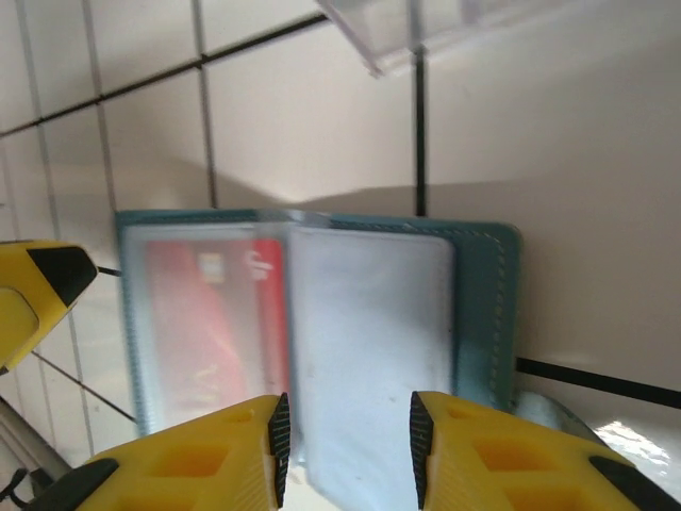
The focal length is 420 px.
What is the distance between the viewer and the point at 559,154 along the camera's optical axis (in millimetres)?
96

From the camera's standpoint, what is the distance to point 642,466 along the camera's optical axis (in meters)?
0.10

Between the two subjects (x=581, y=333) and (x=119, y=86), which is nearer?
(x=581, y=333)

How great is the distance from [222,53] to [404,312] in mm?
124

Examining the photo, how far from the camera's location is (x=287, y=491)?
182 mm

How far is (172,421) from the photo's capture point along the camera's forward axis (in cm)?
17.3

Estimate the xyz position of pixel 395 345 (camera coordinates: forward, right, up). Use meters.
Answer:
(0.118, 0.015, -0.024)

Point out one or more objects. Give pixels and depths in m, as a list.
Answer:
- teal wallet (368, 330): 0.123 m

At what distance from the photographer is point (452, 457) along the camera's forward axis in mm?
63

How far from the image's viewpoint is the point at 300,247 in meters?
0.13

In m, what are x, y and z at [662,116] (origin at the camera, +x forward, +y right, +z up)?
(0.083, 0.065, 0.029)

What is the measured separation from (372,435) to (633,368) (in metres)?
0.07

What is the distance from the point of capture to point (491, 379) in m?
0.10

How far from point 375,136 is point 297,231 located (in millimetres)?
38

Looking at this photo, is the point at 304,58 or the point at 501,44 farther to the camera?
the point at 304,58

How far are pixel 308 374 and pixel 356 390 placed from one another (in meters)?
0.02

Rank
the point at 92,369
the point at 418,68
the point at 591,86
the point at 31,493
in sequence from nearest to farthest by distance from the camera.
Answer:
the point at 591,86 < the point at 418,68 < the point at 92,369 < the point at 31,493

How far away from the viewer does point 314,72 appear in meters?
0.14
